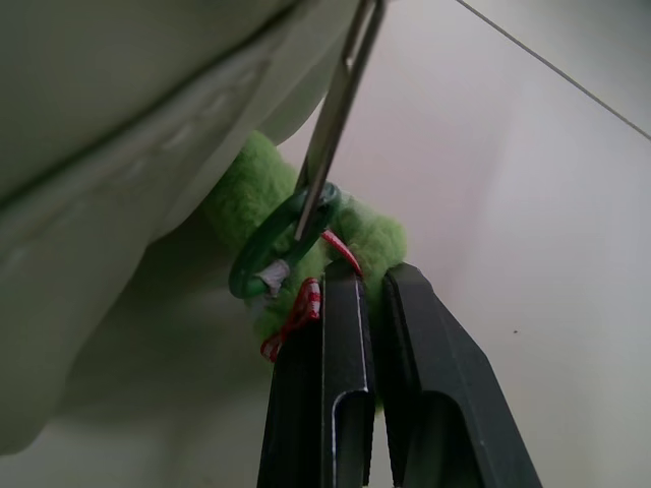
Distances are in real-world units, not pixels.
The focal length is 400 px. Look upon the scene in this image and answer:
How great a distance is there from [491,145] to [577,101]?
64 mm

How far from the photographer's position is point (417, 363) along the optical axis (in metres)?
0.062

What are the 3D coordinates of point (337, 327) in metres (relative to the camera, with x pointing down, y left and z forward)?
(0.014, -0.003, 0.067)

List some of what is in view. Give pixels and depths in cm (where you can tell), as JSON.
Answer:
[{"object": "green plush keychain", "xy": [250, 187], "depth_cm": 8.5}, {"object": "dark green ring", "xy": [277, 235]}]

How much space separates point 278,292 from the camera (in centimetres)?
8.0

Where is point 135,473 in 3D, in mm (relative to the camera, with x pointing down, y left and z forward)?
(47, 38, 80)

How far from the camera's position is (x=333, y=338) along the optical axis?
0.214 feet

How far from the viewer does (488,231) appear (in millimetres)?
134

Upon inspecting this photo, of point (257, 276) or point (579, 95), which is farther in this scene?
point (579, 95)

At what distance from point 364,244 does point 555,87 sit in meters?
0.152

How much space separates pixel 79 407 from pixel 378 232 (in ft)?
0.235

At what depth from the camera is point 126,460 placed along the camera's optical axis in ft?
0.265

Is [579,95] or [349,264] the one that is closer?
[349,264]

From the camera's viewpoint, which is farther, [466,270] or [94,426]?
[466,270]

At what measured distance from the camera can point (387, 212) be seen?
0.393 feet

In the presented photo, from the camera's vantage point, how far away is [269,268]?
3.14 inches

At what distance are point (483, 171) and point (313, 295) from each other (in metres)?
0.099

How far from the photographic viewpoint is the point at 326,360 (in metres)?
0.062
